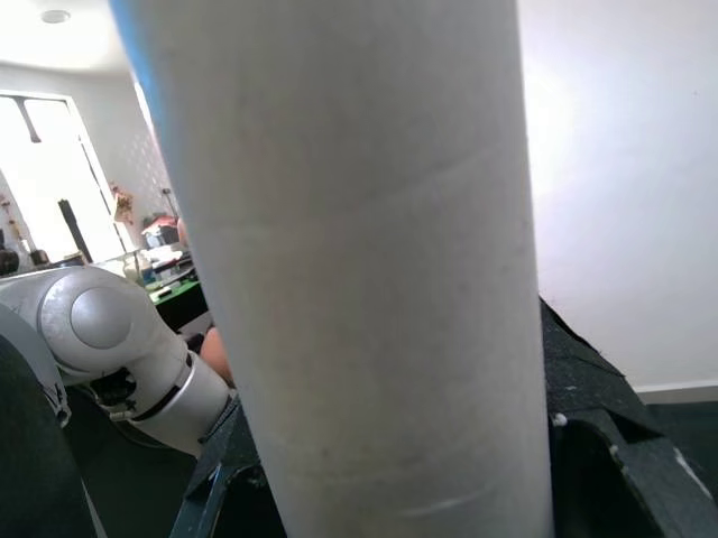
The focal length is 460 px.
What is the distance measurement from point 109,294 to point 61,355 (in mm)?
44

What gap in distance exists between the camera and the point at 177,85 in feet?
0.184

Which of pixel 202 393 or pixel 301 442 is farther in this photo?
pixel 202 393

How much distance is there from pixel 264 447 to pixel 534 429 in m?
0.037

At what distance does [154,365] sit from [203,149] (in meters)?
0.294

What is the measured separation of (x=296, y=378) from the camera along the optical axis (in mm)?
63

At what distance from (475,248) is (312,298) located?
22mm

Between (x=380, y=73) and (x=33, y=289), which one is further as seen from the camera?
(x=33, y=289)

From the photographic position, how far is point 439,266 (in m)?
0.058

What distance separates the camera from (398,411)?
60 mm

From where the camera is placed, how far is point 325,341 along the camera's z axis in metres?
0.061

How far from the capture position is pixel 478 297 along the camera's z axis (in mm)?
61

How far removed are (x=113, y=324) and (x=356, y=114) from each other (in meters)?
0.284

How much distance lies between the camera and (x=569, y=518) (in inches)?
2.56

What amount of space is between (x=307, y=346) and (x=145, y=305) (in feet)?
0.933

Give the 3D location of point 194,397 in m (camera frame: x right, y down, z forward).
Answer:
(-0.119, 0.097, 0.330)

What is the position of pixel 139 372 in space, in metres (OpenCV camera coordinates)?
(-0.148, 0.074, 0.307)

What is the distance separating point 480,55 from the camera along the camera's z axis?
0.054 m

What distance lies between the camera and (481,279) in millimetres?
60

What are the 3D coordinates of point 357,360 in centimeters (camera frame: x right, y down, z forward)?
(0.0, 1.3, 6.0)

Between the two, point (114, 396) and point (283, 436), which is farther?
point (114, 396)
